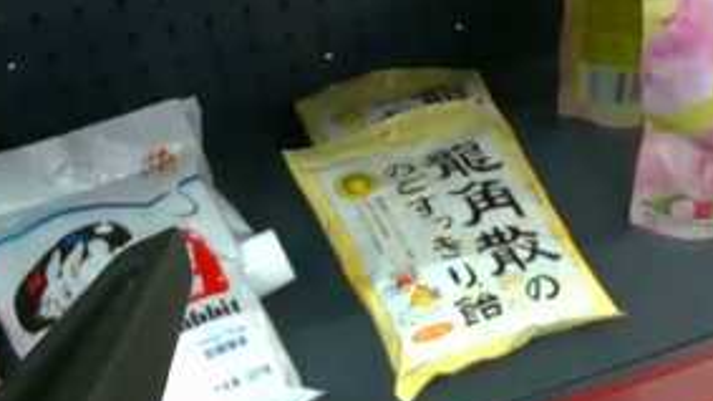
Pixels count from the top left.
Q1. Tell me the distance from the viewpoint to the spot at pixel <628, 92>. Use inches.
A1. 21.4

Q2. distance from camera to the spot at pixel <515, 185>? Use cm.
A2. 48.7

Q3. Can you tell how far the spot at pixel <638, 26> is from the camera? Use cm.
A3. 50.8

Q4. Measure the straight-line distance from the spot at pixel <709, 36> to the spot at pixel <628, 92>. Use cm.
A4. 13.2

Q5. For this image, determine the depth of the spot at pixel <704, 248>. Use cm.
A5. 47.6

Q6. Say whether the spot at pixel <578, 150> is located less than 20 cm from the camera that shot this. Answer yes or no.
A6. no

